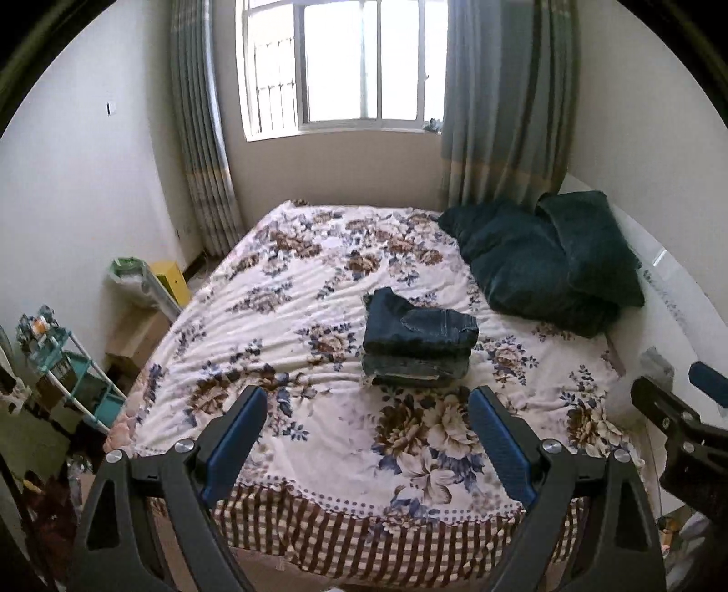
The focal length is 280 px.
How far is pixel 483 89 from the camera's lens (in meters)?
1.145

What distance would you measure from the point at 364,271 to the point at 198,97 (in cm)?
173.2

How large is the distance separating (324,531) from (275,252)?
1172mm

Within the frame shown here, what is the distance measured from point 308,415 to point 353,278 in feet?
1.983

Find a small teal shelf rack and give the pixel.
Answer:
(78, 378)

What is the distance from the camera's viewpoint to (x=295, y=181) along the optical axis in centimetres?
180.1

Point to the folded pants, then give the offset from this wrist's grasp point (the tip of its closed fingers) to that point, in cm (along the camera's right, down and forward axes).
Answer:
(420, 339), offset (12.9, 4.3, 54.3)

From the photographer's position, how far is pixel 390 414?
67.9 centimetres

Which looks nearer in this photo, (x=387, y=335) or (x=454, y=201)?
(x=387, y=335)

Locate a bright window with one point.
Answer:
(346, 64)

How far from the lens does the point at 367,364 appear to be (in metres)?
0.690

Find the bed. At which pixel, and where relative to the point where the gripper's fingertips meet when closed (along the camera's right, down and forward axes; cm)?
(319, 437), offset (-11.9, 28.3, 49.4)

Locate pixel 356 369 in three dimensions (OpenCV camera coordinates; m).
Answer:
(-0.032, 0.172, 0.776)

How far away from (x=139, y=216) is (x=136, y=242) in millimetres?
179

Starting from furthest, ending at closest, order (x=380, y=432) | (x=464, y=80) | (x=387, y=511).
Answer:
(x=464, y=80) > (x=380, y=432) > (x=387, y=511)

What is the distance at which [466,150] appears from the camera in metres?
1.419

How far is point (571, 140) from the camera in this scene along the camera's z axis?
1.193 metres

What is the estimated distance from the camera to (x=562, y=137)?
120.0cm

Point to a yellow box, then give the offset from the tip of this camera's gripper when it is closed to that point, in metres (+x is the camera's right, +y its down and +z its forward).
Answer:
(173,278), offset (-1.265, -0.229, 1.354)

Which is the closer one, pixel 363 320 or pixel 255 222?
pixel 363 320

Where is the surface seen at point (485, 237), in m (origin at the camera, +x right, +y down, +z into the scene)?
(0.511, -0.309, 1.101)

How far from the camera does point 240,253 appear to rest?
132.0 cm
